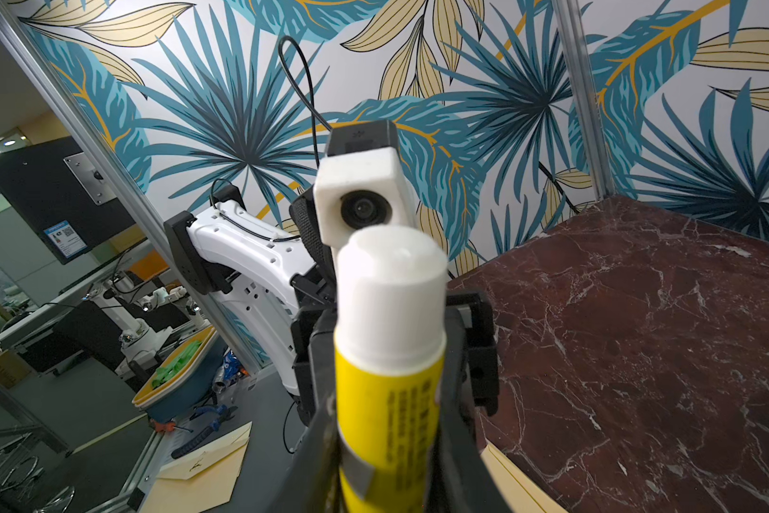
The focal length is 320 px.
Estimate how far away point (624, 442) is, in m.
0.393
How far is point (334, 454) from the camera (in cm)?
7.1
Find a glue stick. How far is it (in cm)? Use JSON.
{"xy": [399, 400], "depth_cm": 6.4}
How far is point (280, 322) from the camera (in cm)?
47.0
